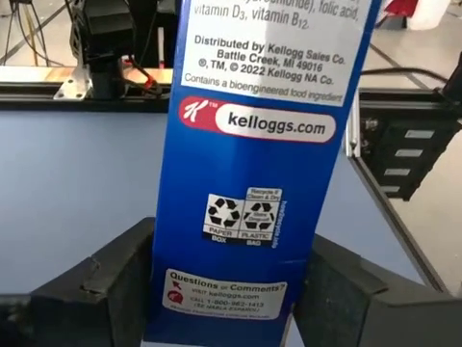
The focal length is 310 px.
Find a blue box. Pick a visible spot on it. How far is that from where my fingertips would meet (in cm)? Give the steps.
Where the fingertips would meet: pixel (216, 231), depth ≈ 11.0 cm
Blue box: pixel (228, 290), depth ≈ 8.0 cm
Forward = object depth - fingertip depth = 8.0 - 11.0 = -3.0 cm
Right of the fingertips ≈ 0.0 cm
Down from the fingertips ≈ 1.0 cm
Total distance = √(forward² + right² + down²) = √((-3.0)² + 0.0² + 1.0²) = 3.2 cm
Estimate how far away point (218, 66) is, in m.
0.064
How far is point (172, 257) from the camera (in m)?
0.079
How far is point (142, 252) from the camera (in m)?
0.082
